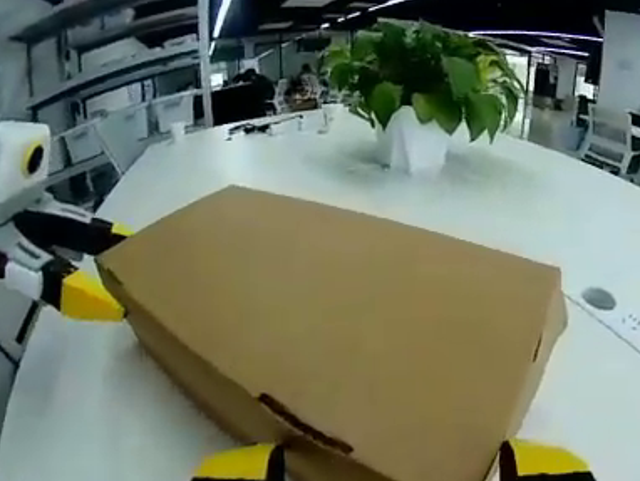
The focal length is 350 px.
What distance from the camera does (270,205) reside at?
10.84 inches

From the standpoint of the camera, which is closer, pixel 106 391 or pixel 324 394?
pixel 324 394

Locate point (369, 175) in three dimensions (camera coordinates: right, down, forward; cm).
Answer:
(8.8, -12.1, 63.9)

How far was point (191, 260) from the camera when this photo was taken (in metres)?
0.212

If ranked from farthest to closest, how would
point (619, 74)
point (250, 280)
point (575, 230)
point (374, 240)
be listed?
point (619, 74) → point (575, 230) → point (374, 240) → point (250, 280)

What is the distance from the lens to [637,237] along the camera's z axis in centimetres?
37.3

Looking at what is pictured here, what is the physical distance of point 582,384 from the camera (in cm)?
18.7

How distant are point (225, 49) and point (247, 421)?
7.481m

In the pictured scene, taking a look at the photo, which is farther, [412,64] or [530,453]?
[412,64]

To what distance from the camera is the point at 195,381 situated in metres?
0.173

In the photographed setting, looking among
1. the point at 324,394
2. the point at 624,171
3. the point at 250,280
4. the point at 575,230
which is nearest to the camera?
the point at 324,394

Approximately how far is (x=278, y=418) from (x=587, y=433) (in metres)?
0.198

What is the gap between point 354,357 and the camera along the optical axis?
0.126 m

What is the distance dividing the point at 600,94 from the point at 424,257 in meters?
5.922

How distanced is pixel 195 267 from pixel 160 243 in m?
0.059

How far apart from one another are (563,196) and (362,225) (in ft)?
1.646

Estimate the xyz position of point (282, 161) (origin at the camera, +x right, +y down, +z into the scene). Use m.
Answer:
(-0.090, -0.180, 0.795)

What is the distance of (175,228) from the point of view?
0.262 metres

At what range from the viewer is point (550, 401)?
0.182m

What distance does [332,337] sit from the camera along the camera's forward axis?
0.137 metres

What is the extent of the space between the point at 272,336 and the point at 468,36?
0.599 meters

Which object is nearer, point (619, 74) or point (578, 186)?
point (578, 186)

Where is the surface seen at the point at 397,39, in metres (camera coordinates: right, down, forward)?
(0.107, -0.331, 0.497)
